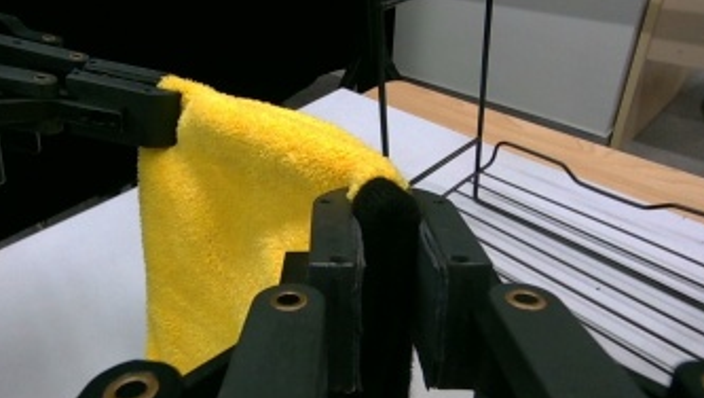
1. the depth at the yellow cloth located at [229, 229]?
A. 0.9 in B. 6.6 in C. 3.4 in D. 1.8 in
B
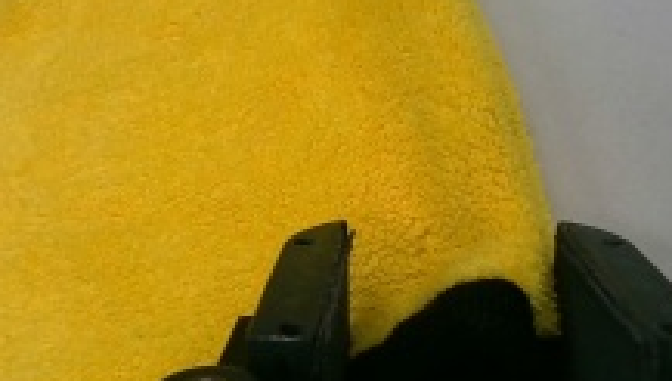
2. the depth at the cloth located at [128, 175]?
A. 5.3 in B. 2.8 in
A
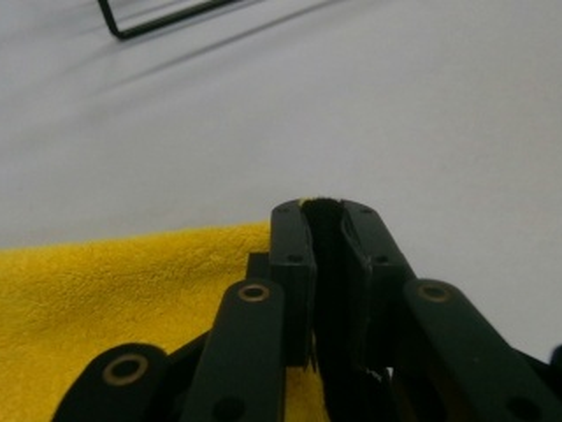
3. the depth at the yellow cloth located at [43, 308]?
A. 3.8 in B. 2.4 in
A
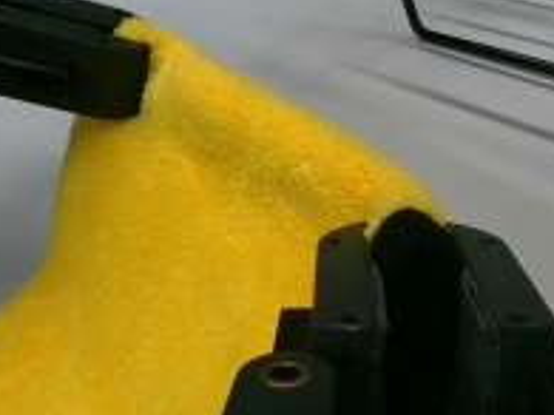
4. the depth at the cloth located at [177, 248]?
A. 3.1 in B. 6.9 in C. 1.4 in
B
